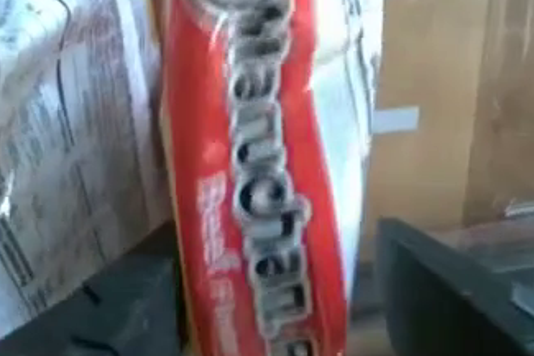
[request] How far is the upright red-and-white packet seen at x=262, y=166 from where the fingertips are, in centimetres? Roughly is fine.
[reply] roughly 3 cm
